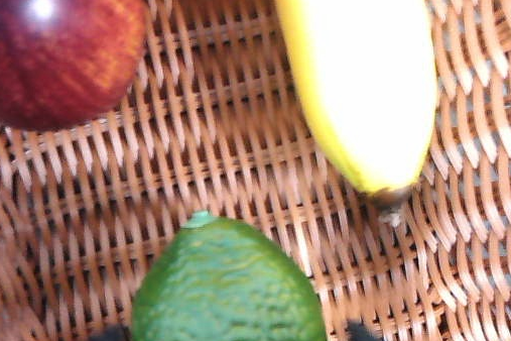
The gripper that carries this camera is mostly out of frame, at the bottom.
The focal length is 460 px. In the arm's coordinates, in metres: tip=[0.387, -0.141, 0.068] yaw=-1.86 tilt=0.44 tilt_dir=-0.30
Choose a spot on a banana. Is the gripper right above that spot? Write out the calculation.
Banana: pixel (357, 36)
Going straight down, the gripper lands at: (240, 334)
Error right in the picture ≈ 0.031 m
Error up in the picture ≈ 0.078 m
Picture right, in the arm's axes = (cos(yaw), sin(yaw)) = (cos(-1.86), sin(-1.86)) = (-0.285, -0.958)
Picture up, in the arm's axes = (-sin(yaw), cos(yaw)) = (0.958, -0.285)
Move = error right × picture right + error up × picture up = 0.031 × (-0.285, -0.958) + 0.078 × (0.958, -0.285) = (0.066, -0.052) m
Goal = tip + move = (0.387, -0.141) + (0.066, -0.052) = (0.453, -0.193) m
Length of the move = √(0.066² + (-0.052)²) = 0.084 m
Lined up (within 0.02 m)? 0.084 ≥ 0.02, so no
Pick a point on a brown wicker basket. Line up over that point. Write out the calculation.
Brown wicker basket: pixel (37, 231)
Going straight down, the gripper lands at: (240, 334)
Error right in the picture ≈ -0.068 m
Error up in the picture ≈ 0.031 m
Picture right, in the arm's axes = (cos(yaw), sin(yaw)) = (cos(-1.86), sin(-1.86)) = (-0.285, -0.958)
Picture up, in the arm's axes = (-sin(yaw), cos(yaw)) = (0.958, -0.285)
Move = error right × picture right + error up × picture up = -0.068 × (-0.285, -0.958) + 0.031 × (0.958, -0.285) = (0.049, 0.056) m
Goal = tip + move = (0.387, -0.141) + (0.049, 0.056) = (0.436, -0.085) m
Length of the move = √(0.049² + 0.056²) = 0.074 m
Lined up to begin with (within 0.02 m)? 0.074 ≥ 0.02, so no
